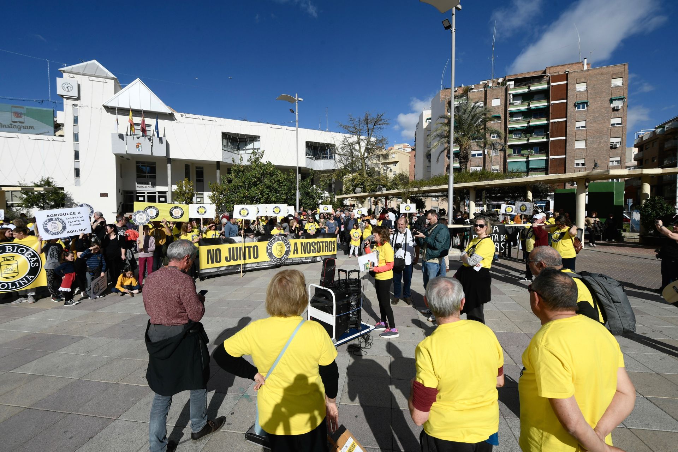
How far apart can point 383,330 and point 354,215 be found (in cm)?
1284

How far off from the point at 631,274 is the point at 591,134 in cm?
4566

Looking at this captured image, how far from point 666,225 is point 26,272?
65.2 feet

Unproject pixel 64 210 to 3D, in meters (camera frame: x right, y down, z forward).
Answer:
(-5.89, -0.34, 6.59)

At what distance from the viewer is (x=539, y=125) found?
152 ft

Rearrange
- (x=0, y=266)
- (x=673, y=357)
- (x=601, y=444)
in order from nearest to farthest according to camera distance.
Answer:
(x=601, y=444) < (x=673, y=357) < (x=0, y=266)

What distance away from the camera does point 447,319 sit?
1838 millimetres

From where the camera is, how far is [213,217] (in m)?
14.1

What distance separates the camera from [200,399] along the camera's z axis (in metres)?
2.68

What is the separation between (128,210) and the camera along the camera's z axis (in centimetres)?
3694

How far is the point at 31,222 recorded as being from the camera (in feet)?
31.6

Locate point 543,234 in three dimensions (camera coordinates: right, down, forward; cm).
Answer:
(510, 20, 762)

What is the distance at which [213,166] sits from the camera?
4034 centimetres

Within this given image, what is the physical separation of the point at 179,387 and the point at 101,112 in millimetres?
41462

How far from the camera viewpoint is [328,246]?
11820mm

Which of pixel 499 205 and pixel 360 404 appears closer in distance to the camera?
pixel 360 404

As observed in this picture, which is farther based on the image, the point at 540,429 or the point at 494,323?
the point at 494,323

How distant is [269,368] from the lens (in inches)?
73.7

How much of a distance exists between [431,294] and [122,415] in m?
3.34

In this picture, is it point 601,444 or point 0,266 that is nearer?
point 601,444

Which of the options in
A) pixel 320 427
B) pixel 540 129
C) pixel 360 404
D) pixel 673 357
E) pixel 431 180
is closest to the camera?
pixel 320 427

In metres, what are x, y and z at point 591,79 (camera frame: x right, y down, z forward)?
(35.42, -20.58, 43.03)

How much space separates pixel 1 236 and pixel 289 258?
287 inches
